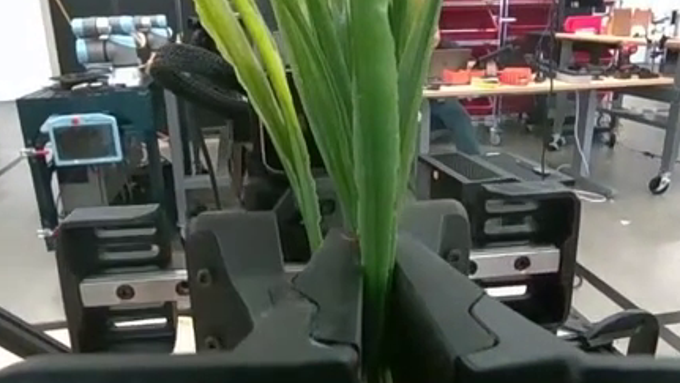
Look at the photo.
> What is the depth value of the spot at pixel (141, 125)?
2.39 meters
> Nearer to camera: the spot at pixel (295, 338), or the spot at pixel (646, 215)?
the spot at pixel (295, 338)
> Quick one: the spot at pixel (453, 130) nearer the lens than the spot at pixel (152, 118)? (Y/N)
N
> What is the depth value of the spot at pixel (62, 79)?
2.47 meters
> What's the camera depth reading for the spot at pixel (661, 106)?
3.48 meters
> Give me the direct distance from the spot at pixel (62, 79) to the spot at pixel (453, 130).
2.33 meters
